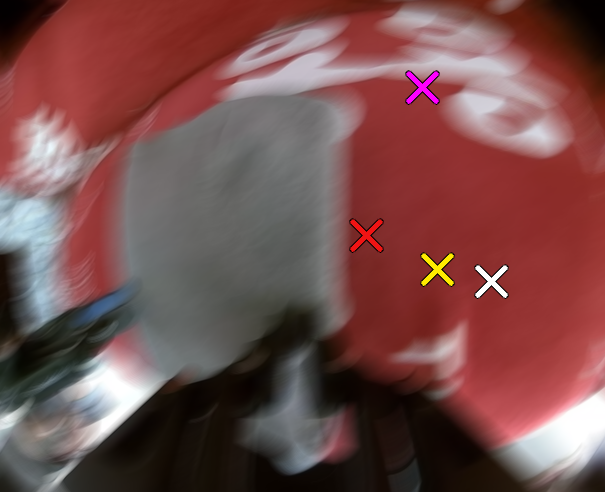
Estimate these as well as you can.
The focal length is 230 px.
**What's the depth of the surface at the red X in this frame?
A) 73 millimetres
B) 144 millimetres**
B) 144 millimetres

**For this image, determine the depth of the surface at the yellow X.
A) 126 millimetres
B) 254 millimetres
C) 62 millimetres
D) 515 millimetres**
A) 126 millimetres

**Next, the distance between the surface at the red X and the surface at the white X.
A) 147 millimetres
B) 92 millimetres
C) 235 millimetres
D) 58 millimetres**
B) 92 millimetres

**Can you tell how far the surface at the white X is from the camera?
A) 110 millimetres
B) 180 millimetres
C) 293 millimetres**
A) 110 millimetres

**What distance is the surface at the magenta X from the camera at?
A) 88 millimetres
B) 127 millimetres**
B) 127 millimetres

